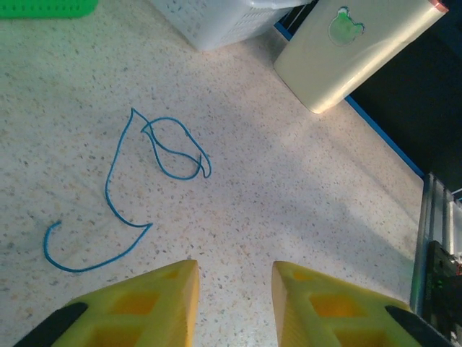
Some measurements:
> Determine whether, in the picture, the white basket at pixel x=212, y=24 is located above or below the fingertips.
above
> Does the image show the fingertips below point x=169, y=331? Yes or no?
no
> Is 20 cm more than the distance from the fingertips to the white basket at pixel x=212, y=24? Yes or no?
no
